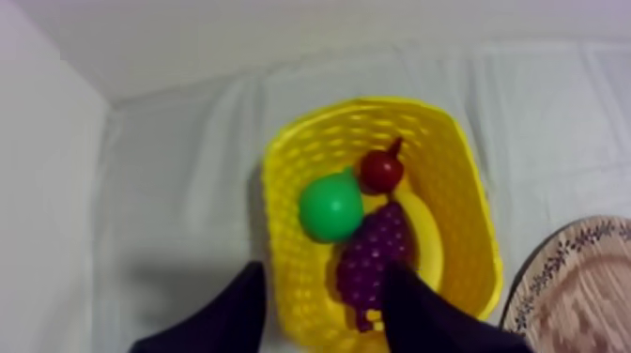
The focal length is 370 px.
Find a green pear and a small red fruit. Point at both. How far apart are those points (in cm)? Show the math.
Green pear: pixel (330, 208), depth ≈ 36.6 cm
Small red fruit: pixel (382, 171), depth ≈ 39.2 cm
Gap in the image plane ≈ 7.0 cm
Depth gap = 39.2 − 36.6 = 2.6 cm
Straight-line distance = √(gap in the image plane² + depth gap²) = √(7.0² + 2.6²) = 7.5 cm
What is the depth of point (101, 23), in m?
0.403
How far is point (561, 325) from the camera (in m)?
0.324
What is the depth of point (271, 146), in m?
0.343
